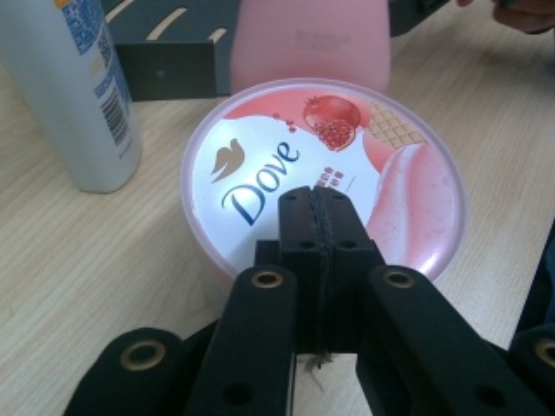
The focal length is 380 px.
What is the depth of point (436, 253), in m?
0.10
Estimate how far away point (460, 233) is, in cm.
10.1
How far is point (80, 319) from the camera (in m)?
0.16
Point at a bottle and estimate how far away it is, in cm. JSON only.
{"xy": [47, 35], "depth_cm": 12.7}
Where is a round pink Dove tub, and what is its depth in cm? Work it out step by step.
Location: (297, 134)
Endpoints: (182, 200), (456, 168)
Size in pixels = sqrt((456 - 182)^2 + (200 - 168)^2) = 276 px
True size: about 8.2 cm
Depth = focal length * true size / size in pixels = 380 * 8.2 / 276 = 11.3 cm
